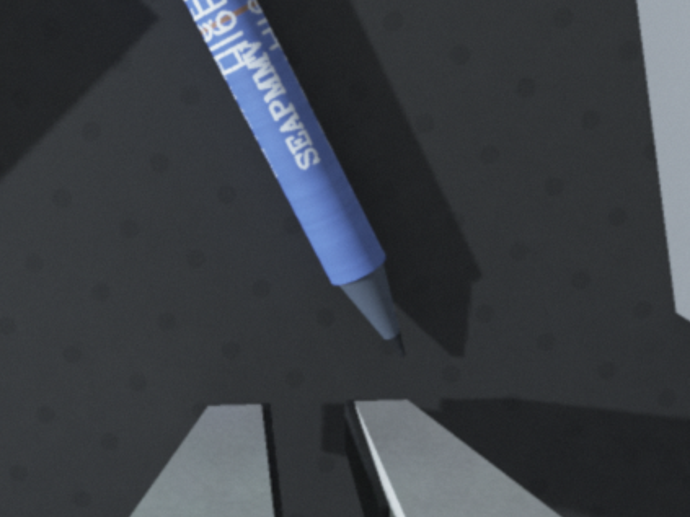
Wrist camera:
From where the picture was taken, the pen at (x=260, y=77) is about 11.7 cm away.
Depth comparison of pixel (x=312, y=82) and pixel (x=468, y=493): the farther is pixel (x=312, y=82).
The depth of pixel (x=12, y=395) is 13.2 cm.
The straight-line distance between the pen at (x=260, y=77) and pixel (x=584, y=258) is 5.5 cm.
